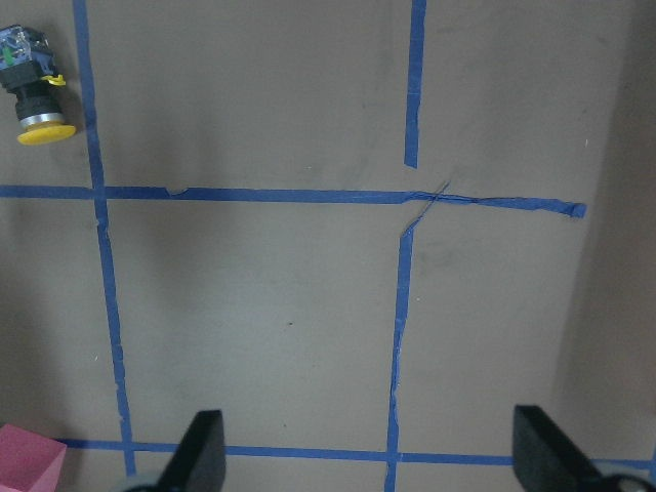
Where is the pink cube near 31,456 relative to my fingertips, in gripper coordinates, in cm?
Left 27.5 centimetres / down 15.0 centimetres / forward 23.5 centimetres

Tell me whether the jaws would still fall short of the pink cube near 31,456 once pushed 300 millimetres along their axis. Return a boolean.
False

